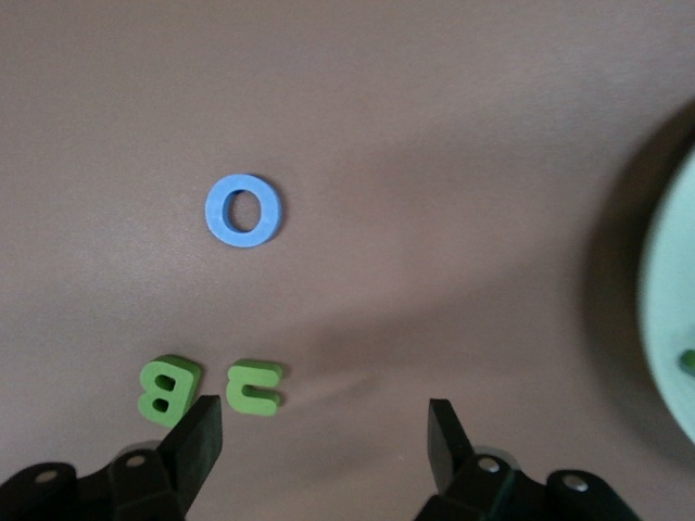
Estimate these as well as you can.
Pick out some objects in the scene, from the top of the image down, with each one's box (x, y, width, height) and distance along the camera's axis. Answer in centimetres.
light teal plate: [637, 147, 58, 296], 18.2 cm
blue letter O: [205, 174, 76, 73], 18.4 cm
small green object: [138, 355, 64, 73], 20.3 cm
small green object: [226, 359, 56, 58], 19.7 cm

